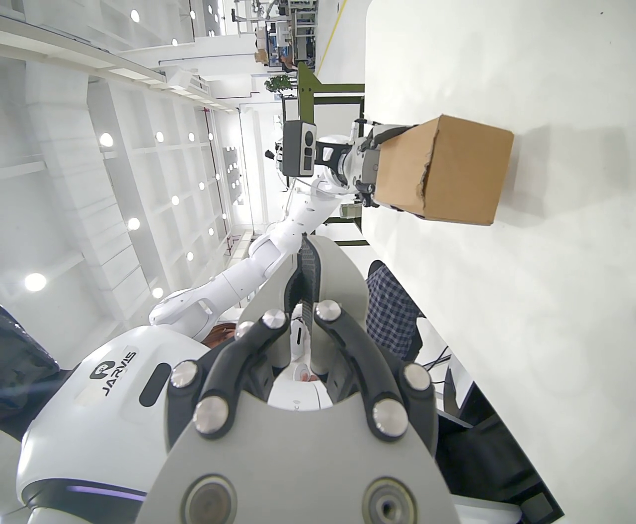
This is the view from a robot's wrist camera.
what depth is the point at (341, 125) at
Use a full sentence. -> The range from the camera to the point at (341, 125) is 1.069 meters.
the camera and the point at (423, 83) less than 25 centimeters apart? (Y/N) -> N
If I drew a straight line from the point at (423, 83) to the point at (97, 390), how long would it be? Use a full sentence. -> The point at (97, 390) lies at a distance from the point at (423, 83) of about 0.644 meters.
